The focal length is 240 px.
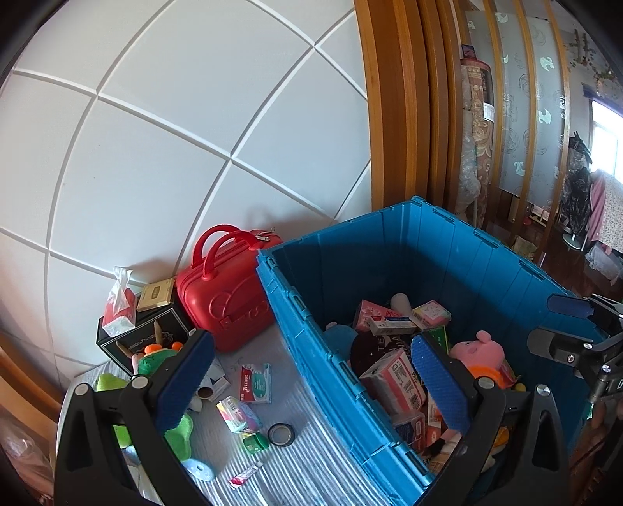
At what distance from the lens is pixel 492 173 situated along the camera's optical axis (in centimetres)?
103.6

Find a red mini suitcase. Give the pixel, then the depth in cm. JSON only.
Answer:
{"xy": [226, 296], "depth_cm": 50.8}

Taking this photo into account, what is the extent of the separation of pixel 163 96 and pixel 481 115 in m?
1.294

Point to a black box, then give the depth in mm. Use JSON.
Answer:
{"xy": [144, 339], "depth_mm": 502}

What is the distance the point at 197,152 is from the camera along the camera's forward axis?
50.0 centimetres

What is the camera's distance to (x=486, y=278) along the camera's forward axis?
1.306ft

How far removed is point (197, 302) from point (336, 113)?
65.8 centimetres

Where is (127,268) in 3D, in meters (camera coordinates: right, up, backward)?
(-0.507, -0.014, -0.522)

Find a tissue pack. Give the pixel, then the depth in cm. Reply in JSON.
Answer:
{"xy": [119, 311], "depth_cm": 42.7}

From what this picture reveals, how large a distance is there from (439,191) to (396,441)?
93.9cm

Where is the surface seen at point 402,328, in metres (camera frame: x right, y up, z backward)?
(0.209, -0.148, -0.504)

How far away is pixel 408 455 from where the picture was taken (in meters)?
0.145

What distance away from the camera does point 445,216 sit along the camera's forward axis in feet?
1.523

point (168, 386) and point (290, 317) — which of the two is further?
point (290, 317)

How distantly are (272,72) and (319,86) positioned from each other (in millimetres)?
154

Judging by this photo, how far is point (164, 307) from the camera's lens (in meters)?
0.512

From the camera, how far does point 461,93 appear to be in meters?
0.658

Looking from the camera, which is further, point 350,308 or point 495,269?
point 350,308

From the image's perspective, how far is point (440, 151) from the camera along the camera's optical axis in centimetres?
73.5

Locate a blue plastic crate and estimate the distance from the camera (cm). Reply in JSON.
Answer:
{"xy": [487, 253], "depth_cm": 38.4}

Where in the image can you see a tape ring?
[281, 435]

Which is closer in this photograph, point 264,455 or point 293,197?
point 264,455

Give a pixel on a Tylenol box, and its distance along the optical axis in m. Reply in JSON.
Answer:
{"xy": [255, 383], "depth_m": 0.505}
